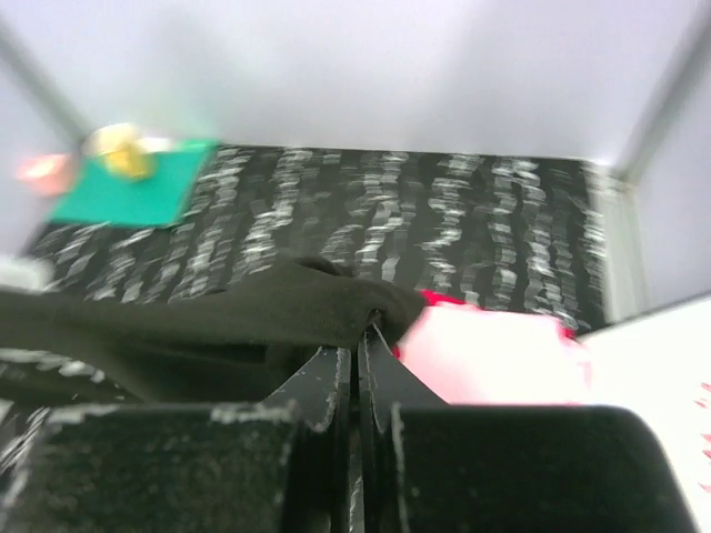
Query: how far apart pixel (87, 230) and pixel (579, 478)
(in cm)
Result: 104.0 cm.
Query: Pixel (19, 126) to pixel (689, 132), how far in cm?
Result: 122.3 cm.
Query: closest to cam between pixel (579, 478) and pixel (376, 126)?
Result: Pixel (579, 478).
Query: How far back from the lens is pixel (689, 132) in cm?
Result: 63.5 cm.
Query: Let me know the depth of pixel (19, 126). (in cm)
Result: 89.0 cm.
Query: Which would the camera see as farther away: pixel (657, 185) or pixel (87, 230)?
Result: Pixel (87, 230).
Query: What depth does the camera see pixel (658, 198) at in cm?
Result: 71.0 cm.
